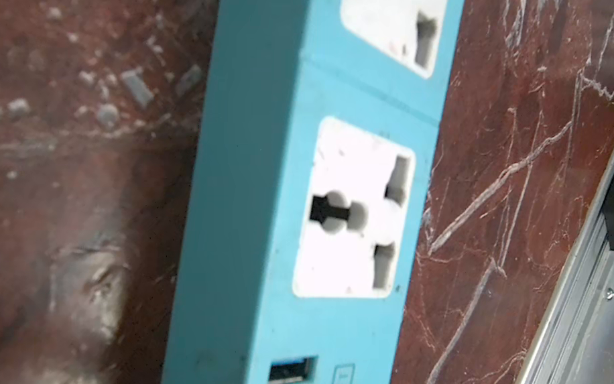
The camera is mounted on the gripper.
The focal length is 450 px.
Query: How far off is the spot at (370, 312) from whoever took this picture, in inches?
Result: 4.1 in
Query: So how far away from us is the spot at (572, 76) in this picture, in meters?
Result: 0.258 m
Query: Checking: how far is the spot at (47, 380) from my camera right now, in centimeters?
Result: 8.5 cm
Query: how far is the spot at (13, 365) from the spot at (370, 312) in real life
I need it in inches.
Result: 2.9 in
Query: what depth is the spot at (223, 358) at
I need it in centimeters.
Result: 8.6 cm
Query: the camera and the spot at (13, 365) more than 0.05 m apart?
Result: Yep
